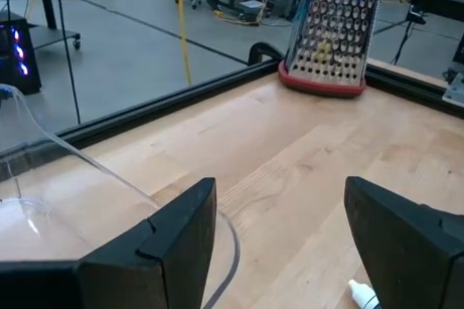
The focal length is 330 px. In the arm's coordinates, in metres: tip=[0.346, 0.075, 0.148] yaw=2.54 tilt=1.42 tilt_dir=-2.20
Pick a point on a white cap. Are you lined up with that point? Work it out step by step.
White cap: pixel (357, 288)
Spot straight below the gripper: below the image
Gap right in the image ≈ 0.093 m
Gap up in the image ≈ 0.069 m
Image right, in the arm's axes = (cos(yaw), sin(yaw)) = (cos(2.54), sin(2.54)) = (-0.824, 0.566)
Image up, in the arm's axes = (-sin(yaw), cos(yaw)) = (-0.566, -0.824)
Move = gap right × image right + gap up × image up = 0.093 × (-0.824, 0.566) + 0.069 × (-0.566, -0.824) = (-0.116, -0.004) m
Target = tip + move = (0.346, 0.075) + (-0.116, -0.004) = (0.230, 0.071) m
Length of the move = √((-0.116)² + (-0.004)²) = 0.116 m
Lined up (within 0.02 m)? 0.116 ≥ 0.02, so no
